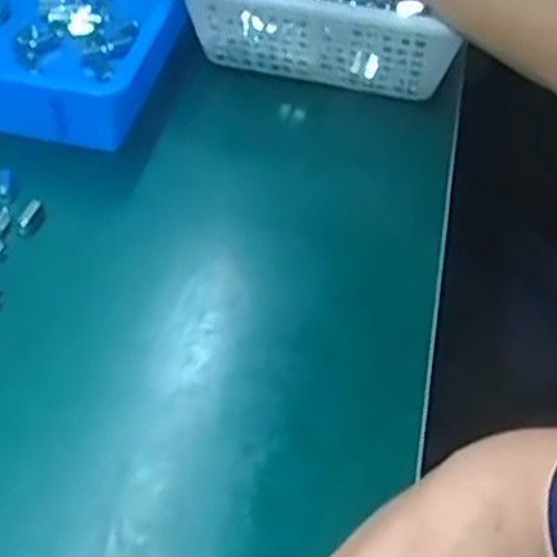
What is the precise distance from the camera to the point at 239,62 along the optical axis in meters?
0.653

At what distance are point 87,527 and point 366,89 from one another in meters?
0.374

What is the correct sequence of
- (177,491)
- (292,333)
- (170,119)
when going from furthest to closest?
(170,119), (292,333), (177,491)

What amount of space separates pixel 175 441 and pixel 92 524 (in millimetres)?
59

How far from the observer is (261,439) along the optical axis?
462mm

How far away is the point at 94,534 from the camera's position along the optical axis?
426mm

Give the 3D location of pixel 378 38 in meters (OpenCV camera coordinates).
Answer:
(0.068, -0.164, 0.601)

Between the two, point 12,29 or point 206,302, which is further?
point 12,29

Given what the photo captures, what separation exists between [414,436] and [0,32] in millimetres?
448

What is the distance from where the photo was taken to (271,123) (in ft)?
2.169

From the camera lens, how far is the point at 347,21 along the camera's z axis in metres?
0.597

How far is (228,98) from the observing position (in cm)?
65.7

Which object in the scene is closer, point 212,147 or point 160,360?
point 160,360

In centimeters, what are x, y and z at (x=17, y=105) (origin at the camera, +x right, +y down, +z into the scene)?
(-17.2, -11.4, 57.4)

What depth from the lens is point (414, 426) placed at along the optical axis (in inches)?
18.18

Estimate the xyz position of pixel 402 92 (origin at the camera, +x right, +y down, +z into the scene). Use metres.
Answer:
(0.090, -0.135, 0.638)

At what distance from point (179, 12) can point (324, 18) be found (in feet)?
0.341

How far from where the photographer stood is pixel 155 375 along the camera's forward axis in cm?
49.6

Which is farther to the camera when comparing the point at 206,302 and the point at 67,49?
the point at 67,49

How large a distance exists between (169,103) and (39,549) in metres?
0.337

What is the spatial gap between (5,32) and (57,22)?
0.041m

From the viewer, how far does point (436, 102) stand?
2.099 feet

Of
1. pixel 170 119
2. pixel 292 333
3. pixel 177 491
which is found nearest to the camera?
pixel 177 491
